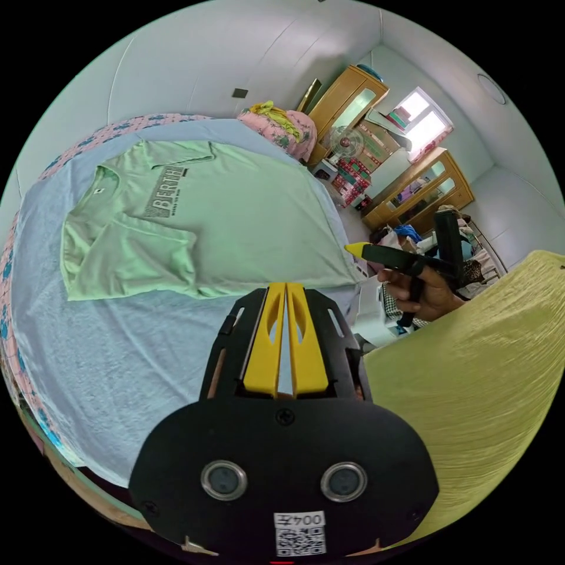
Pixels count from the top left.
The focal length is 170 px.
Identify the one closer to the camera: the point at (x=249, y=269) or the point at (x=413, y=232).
The point at (x=249, y=269)
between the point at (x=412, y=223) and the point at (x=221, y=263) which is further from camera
The point at (x=412, y=223)
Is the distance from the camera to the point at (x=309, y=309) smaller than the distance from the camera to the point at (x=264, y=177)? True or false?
True
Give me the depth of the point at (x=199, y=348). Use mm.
270 mm
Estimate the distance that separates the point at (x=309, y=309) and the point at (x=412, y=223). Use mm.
3913 mm
